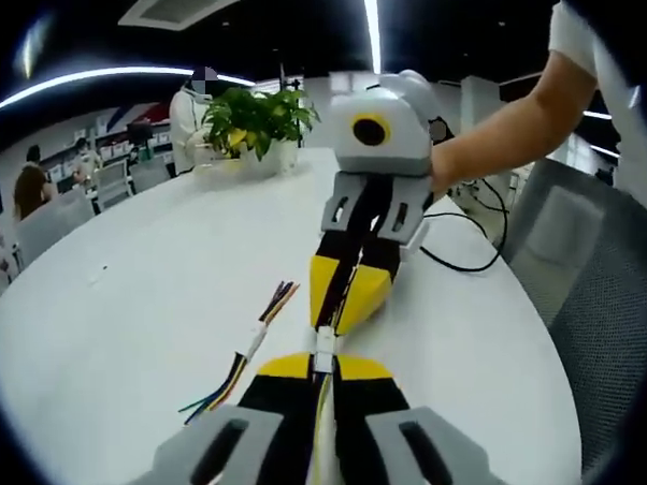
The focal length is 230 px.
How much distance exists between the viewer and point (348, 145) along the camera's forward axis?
0.529ft

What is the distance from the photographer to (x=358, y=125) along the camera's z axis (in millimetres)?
143

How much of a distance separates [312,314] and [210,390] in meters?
0.09

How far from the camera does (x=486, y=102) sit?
2996 mm

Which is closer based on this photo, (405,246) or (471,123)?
(405,246)

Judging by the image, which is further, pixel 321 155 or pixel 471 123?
pixel 471 123

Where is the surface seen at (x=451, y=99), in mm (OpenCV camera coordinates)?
(3024, -3440, 3934)

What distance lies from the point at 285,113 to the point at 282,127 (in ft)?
0.16

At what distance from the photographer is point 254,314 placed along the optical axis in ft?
0.59

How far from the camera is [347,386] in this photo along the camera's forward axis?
0.07m

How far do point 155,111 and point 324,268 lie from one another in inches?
255.13

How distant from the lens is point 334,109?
144 millimetres

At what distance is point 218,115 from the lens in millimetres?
554

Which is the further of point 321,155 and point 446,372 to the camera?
point 321,155

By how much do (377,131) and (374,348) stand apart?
0.509 feet

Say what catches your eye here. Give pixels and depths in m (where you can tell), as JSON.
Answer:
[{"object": "white connectors", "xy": [325, 340], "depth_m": 0.128}, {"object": "table", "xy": [147, 293], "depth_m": 0.198}, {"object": "spare cable", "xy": [247, 350]}]

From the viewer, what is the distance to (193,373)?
123mm

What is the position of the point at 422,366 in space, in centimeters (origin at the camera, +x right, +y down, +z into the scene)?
(6.9, 8.6, 13.0)
